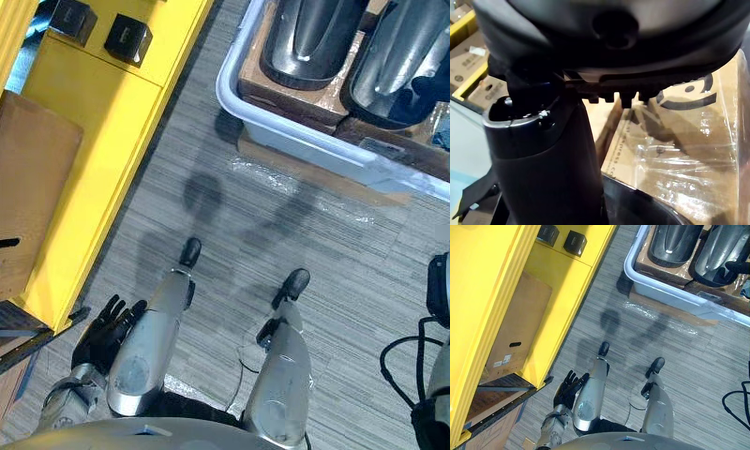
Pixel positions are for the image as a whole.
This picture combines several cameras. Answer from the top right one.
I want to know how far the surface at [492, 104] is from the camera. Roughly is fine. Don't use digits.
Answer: seven centimetres
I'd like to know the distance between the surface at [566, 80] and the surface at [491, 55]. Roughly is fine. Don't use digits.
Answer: four centimetres
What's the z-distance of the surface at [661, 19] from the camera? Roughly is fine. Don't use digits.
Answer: five centimetres
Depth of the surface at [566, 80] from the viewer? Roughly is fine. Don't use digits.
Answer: seven centimetres
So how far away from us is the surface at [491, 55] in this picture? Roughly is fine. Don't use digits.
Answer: six centimetres
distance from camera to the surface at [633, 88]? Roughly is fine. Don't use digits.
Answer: eight centimetres
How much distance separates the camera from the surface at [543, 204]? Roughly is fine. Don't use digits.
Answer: seven centimetres
